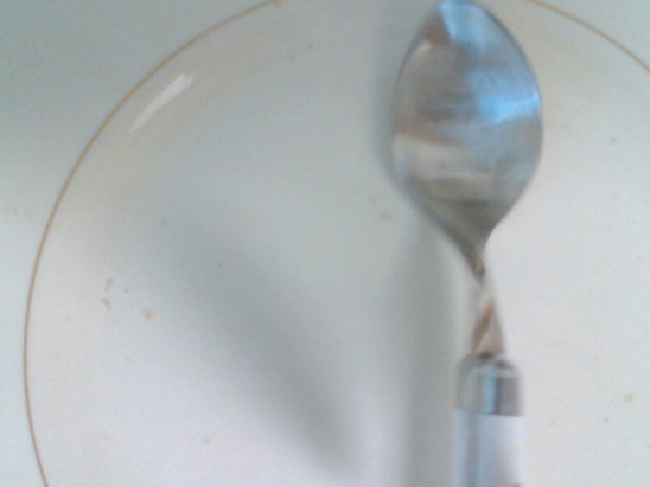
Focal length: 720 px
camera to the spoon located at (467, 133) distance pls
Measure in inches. Estimated at 6.9 inches.
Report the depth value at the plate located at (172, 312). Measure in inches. 7.0 inches.
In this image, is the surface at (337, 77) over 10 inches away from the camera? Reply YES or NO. NO
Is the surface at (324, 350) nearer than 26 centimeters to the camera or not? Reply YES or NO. YES
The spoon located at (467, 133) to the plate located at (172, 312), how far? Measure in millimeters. About 85 millimeters, straight-line.
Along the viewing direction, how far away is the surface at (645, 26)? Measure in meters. The camera is 0.184 meters from the surface at (645, 26).
